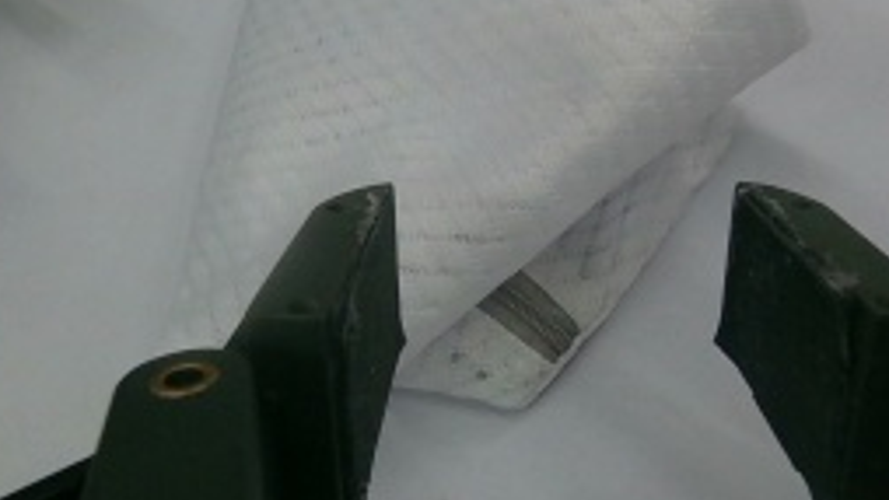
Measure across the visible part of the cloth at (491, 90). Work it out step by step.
Real span ~ 12.9 cm
Endpoints: (240, 37), (729, 142)
Apparent span = sqrt((729 - 240)**2 + (142 - 37)**2) = 500 px
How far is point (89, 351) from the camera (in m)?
0.193
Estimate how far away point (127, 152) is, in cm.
22.5
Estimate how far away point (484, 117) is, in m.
0.150
